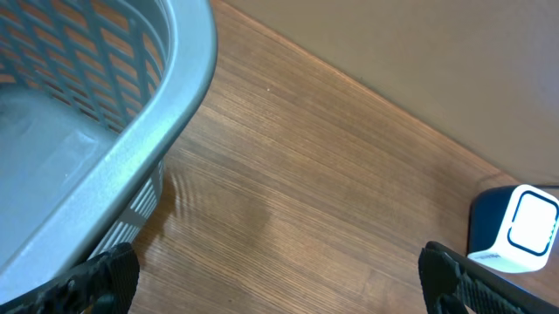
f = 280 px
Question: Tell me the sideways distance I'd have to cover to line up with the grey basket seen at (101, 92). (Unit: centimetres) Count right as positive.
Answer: -17

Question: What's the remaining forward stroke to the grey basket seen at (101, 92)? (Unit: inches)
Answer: 8

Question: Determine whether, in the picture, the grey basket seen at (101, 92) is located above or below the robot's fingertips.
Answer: above

